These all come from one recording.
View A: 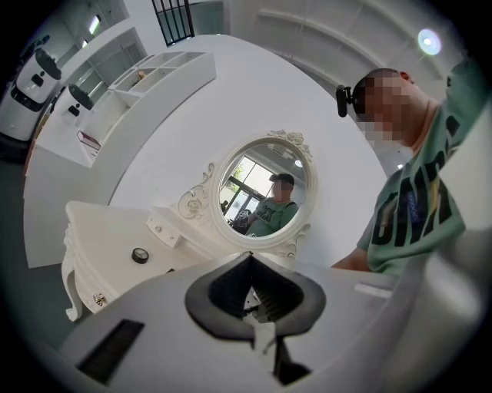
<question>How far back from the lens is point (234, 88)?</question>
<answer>~0.735 meters</answer>
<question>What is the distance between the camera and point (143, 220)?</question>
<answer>~0.418 meters</answer>
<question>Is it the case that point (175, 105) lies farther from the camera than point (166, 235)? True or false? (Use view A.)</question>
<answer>true</answer>
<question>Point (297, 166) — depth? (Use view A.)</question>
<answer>~0.657 meters</answer>
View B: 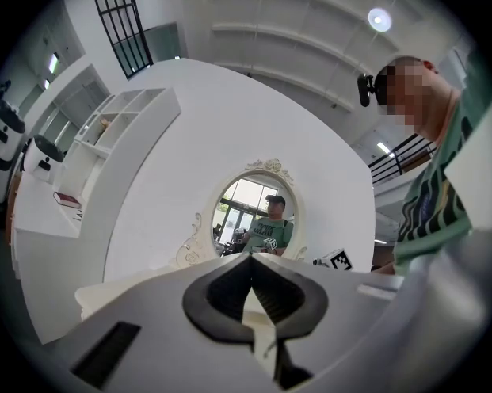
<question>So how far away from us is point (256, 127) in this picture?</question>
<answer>~0.839 meters</answer>
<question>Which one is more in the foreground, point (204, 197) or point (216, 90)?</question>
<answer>point (204, 197)</answer>
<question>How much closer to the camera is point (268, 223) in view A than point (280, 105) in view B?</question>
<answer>0.397 meters</answer>
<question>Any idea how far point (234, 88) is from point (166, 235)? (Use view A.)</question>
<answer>~1.104 meters</answer>
